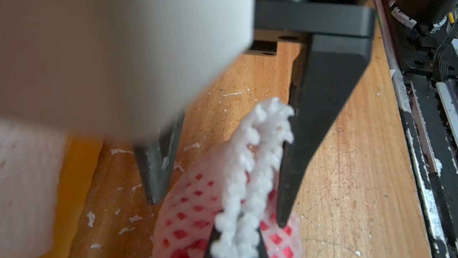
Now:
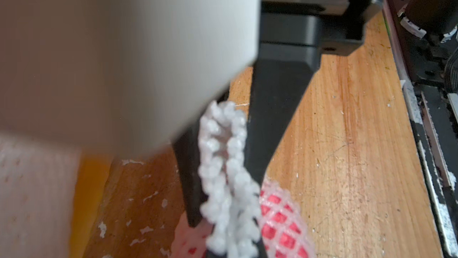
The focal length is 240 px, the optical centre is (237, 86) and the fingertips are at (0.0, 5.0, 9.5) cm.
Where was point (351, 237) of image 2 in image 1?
[340, 223]
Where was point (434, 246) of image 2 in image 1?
[419, 229]
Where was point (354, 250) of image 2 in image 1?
[342, 235]
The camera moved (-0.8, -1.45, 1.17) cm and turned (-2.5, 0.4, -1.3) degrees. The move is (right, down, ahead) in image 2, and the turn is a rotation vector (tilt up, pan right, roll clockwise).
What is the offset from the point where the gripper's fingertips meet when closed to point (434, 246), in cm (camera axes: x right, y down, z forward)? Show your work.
Same point in image 1: (419, 229)
Lens distortion: small
Without the rotation = (419, 229) rotated by (2.5, -0.4, 1.3) degrees = (409, 218)
Disparity in y = 218 - 246 = -28 px
Pixels from centre = 218 - 86 = 132 px
Depth = (focal length · move down - pixels from centre · move ahead) / disparity = (240 · (-1.45) - 132 · 1.17) / (-28) = (-348 - 154.44) / (-28) = -502.44 / (-28) = 17.9 cm
Right of the camera ≈ 14.7 cm
Down from the camera ≈ 11.2 cm
From the fingertips = (right, down, depth) - fingertips = (14.7, 11.2, 17.9) - (0.0, 5.0, 9.5) = (14.7, 6.2, 8.4) cm
Between the fingers? no
